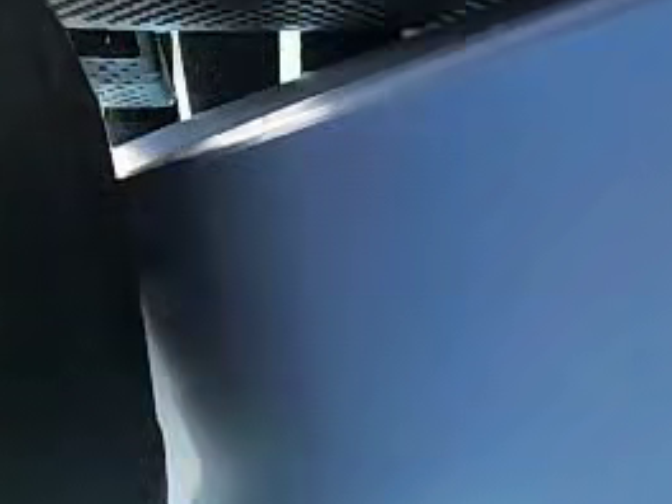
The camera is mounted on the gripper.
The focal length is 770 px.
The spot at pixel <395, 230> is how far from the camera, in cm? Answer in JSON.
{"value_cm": 8.4}

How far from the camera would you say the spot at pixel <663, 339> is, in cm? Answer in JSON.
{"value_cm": 7.6}

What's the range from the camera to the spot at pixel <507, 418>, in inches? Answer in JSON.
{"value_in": 3.4}

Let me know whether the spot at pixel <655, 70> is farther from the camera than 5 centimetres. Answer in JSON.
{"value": true}

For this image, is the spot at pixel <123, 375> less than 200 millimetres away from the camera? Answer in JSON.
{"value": true}

